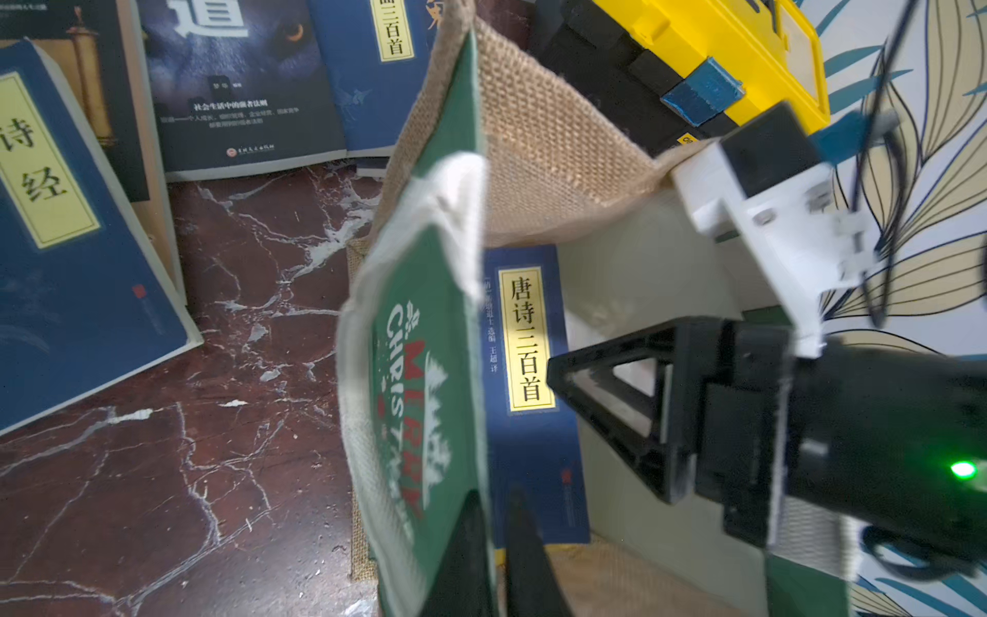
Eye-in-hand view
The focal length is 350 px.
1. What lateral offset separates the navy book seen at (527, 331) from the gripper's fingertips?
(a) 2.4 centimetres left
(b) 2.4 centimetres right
b
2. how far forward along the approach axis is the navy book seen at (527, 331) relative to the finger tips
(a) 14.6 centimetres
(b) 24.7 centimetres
a
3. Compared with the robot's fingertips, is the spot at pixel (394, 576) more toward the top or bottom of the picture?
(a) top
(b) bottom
b
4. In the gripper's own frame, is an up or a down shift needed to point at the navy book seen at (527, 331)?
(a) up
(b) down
b
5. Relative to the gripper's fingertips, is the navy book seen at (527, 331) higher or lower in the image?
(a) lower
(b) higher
b
